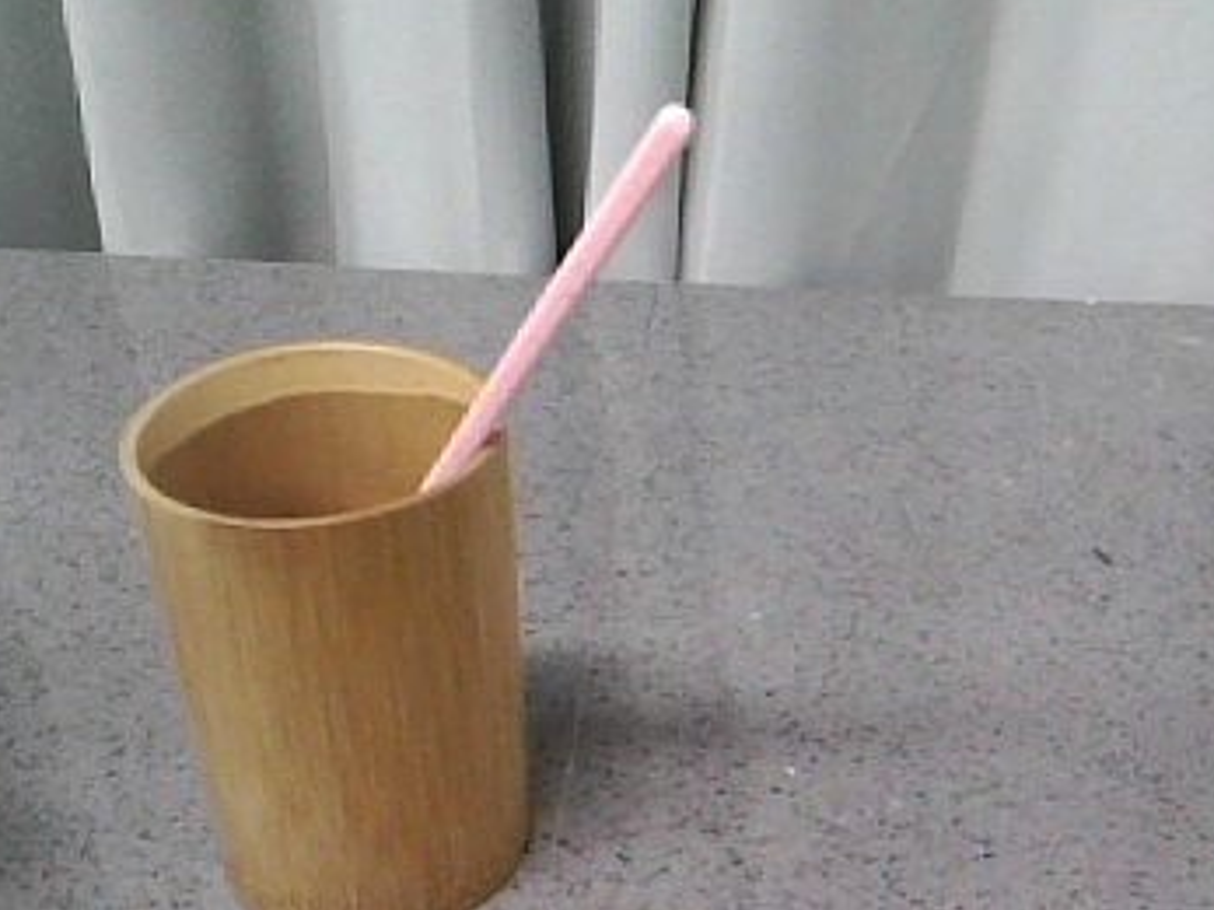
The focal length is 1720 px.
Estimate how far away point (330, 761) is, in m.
0.392
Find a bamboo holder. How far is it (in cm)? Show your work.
Pixel: (337, 600)
Edges: (182, 682), (517, 594)
Apparent span = √((517 - 182)² + (682 - 594)²) = 346 px
Actual span ≈ 7.7 cm
Depth = focal length · actual span / apparent span = 1720 · 7.7 / 346 = 38.3 cm
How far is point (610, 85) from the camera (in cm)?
69.0
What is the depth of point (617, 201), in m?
0.342
